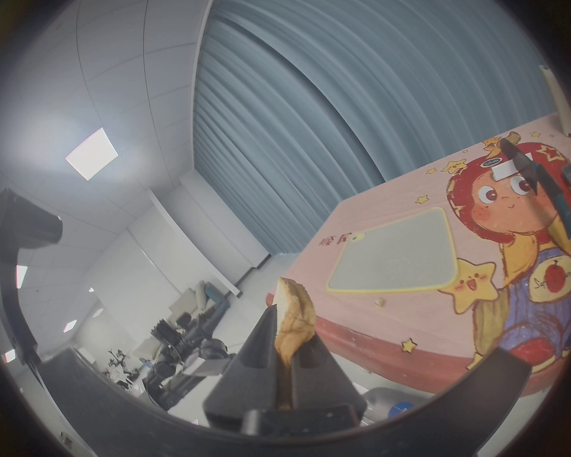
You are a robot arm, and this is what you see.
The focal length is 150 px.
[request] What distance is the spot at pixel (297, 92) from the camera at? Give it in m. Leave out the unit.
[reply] 0.89
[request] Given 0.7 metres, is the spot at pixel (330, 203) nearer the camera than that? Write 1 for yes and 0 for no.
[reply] 0
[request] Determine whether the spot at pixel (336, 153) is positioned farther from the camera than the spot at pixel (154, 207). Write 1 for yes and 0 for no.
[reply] 0
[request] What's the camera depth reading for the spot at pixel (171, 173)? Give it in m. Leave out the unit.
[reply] 2.76
